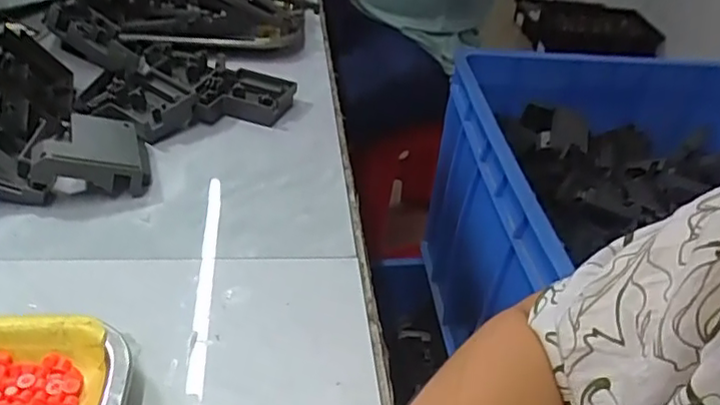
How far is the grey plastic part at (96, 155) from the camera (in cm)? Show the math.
Endpoints: (31, 150), (149, 164)
Real size ≈ 9.0 cm
Size in the image = sqrt((149 - 31)^2 + (164 - 150)^2) = 119 px
Focal length ≈ 610 px
Depth = focal length * real size / size in the image = 610 * 9.0 / 119 = 46.1 cm
